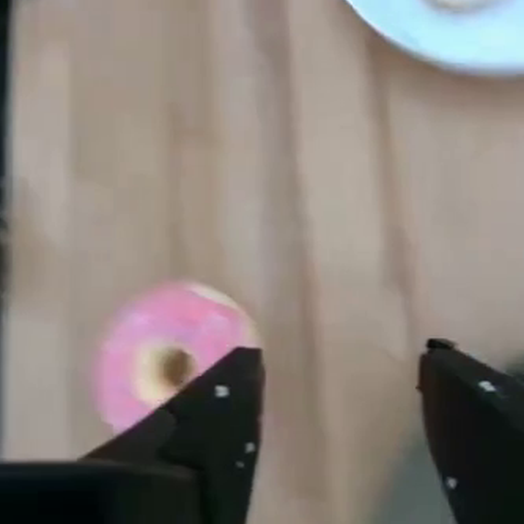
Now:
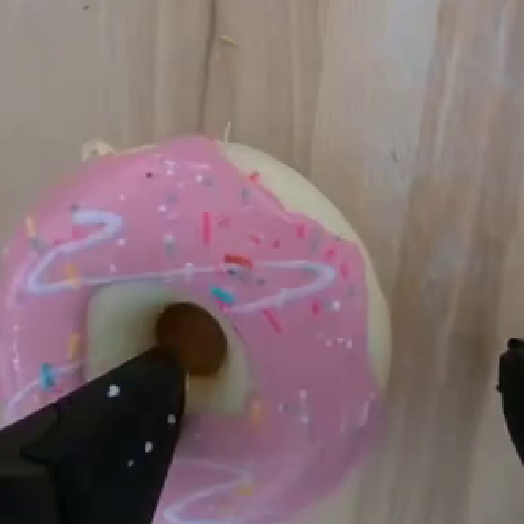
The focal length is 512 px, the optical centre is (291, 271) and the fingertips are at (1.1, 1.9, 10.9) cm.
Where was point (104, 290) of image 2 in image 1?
[144, 346]
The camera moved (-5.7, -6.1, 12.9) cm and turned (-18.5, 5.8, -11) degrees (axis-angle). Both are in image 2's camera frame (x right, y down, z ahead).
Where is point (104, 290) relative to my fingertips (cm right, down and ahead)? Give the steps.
Match in image 1: (144, 346)
Lens distortion: small
With the camera's turn undone = (144, 346) rotated by (18.5, -5.8, 11) degrees = (87, 143)
Disparity in y = 143 − 290 = -147 px
Pixels from centre = 143 − 271 = -128 px
Depth = (focal length × move down − pixels from centre × move ahead) ÷ disparity = (512 × (-6.1) − (-128) × 12.9) ÷ (-147) = (-3123.2 − (-1651.2)) ÷ (-147) = -1472 ÷ (-147) = 10.0 cm
Right of the camera = (x − centre x) × depth ÷ focal length = (104 − 291) × 10.0 ÷ 512 = -3.7 cm
Down from the camera = (y − centre y) × depth ÷ focal length = (290 − 271) × 10.0 ÷ 512 = 0.4 cm
From the fingertips = (right, down, depth) − fingertips = (-3.7, 0.4, 10.0) − (1.1, 1.9, 10.9) = (-4.8, -1.5, -0.9) cm
Between the fingers? maybe
